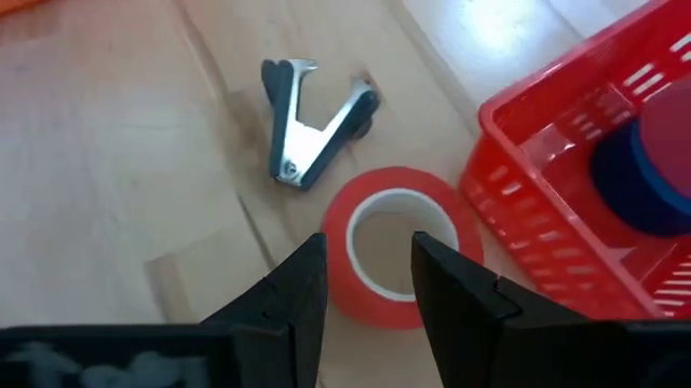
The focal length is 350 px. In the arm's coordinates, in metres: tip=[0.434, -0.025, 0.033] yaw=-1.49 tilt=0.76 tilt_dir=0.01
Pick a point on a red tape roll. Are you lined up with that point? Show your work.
Red tape roll: pixel (394, 243)
Going straight down, the gripper lands at: (368, 264)
Gap right in the picture ≈ 0.014 m
Gap up in the picture ≈ 0.014 m
Picture right, in the arm's axes = (cos(yaw), sin(yaw)) = (cos(-1.49), sin(-1.49)) = (0.081, -0.997)
Picture up, in the arm's axes = (-sin(yaw), cos(yaw)) = (0.997, 0.081)
Move = gap right * picture right + gap up * picture up = 0.014 * (0.081, -0.997) + 0.014 * (0.997, 0.081) = (0.015, -0.013) m
Target = tip + move = (0.434, -0.025) + (0.015, -0.013) = (0.449, -0.038) m
Length of the move = sqrt(0.015^2 + (-0.013)^2) = 0.01985 m
Lined up (within 0.02 m)? 0.01985 < 0.02, so yes
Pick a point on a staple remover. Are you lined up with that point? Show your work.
Staple remover: pixel (308, 128)
Going straight down, the gripper lands at: (368, 264)
Gap right in the picture ≈ -0.024 m
Gap up in the picture ≈ 0.058 m
Picture right, in the arm's axes = (cos(yaw), sin(yaw)) = (cos(-1.49), sin(-1.49)) = (0.081, -0.997)
Picture up, in the arm's axes = (-sin(yaw), cos(yaw)) = (0.997, 0.081)
Move = gap right * picture right + gap up * picture up = -0.024 * (0.081, -0.997) + 0.058 * (0.997, 0.081) = (0.056, 0.029) m
Target = tip + move = (0.434, -0.025) + (0.056, 0.029) = (0.490, 0.004) m
Length of the move = sqrt(0.056^2 + 0.029^2) = 0.063 m
Lined up (within 0.02 m)? 0.063 >= 0.02, so no
